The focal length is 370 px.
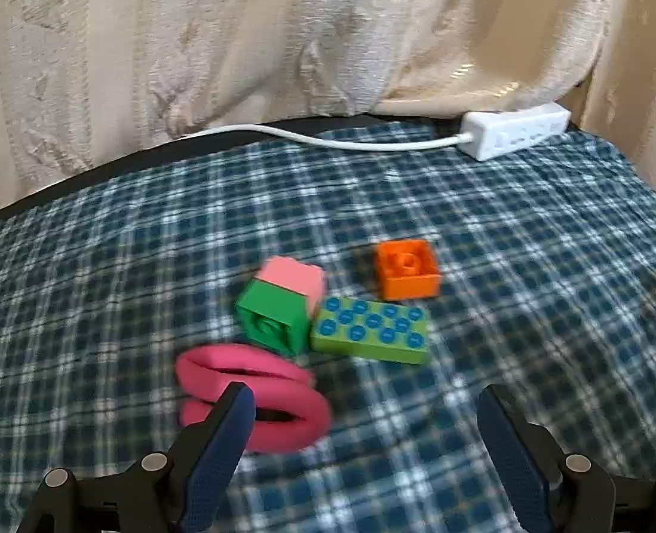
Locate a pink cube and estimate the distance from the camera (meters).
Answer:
(294,276), 0.195 meters

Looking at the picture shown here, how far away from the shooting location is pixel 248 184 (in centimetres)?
31.2

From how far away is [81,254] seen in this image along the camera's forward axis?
0.257m

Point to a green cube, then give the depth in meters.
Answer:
[270,324], 0.182 meters

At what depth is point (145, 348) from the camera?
199 millimetres

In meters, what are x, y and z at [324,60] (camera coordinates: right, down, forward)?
(-0.008, -0.193, 0.306)

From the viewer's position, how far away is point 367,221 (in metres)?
0.272

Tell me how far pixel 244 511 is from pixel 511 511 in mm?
125

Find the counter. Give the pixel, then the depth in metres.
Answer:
[64, 303], 0.224 metres

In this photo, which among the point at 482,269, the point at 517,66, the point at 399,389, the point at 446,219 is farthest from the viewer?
the point at 517,66

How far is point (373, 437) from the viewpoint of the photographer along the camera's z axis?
16.1 centimetres

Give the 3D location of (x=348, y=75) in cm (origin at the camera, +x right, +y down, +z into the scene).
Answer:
(1.5, -18.2, 31.7)

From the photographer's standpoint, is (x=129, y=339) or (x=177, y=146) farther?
(x=177, y=146)

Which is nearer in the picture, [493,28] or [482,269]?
[482,269]

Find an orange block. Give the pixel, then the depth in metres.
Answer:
(406, 270), 0.211 metres

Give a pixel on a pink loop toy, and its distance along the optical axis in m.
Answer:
[308,412], 0.151 m

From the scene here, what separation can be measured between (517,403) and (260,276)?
154 mm

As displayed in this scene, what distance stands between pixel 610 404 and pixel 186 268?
289 millimetres

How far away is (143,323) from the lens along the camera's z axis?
21.2 centimetres

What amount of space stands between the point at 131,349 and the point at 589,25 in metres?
0.465

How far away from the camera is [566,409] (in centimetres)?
16.1

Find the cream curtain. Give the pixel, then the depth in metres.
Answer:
(303, 4), 0.246 metres

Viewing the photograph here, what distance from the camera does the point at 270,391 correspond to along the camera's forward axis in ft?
0.514
